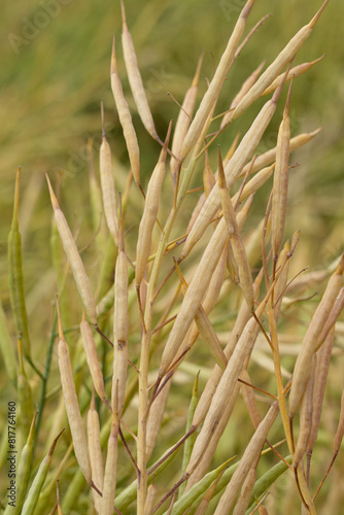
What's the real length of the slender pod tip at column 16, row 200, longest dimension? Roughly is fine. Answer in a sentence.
In the real world, the longest dimension of the slender pod tip at column 16, row 200 is about 2 centimetres.
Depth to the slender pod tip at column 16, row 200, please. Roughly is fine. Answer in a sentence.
The range from the camera to the slender pod tip at column 16, row 200 is 32 centimetres.
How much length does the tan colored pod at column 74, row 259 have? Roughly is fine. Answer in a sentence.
The actual length of the tan colored pod at column 74, row 259 is close to 5 centimetres.
